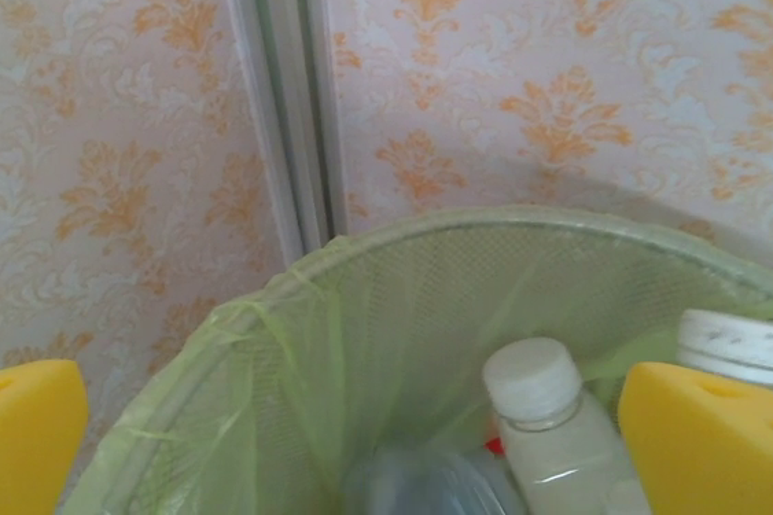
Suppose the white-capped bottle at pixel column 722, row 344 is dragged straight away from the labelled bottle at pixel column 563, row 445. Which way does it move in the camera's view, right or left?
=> right
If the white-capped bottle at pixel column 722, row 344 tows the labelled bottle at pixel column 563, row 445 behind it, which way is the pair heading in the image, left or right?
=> right
